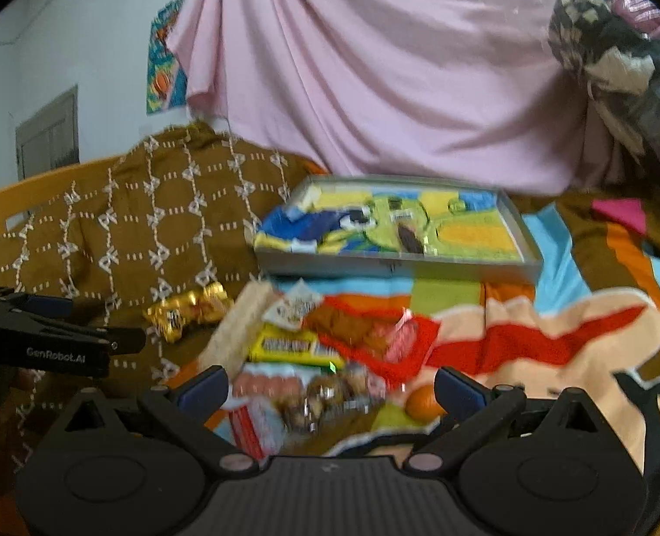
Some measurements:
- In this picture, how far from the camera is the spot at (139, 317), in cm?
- I'd say 33.5 cm.
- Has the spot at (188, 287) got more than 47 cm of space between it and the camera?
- No.
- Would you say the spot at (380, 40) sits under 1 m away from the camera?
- Yes.
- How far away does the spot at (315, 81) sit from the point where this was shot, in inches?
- Its depth is about 23.3 in.
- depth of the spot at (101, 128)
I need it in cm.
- Looks like 88.4 cm.
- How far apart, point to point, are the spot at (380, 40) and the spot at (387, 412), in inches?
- Approximately 25.8 in.
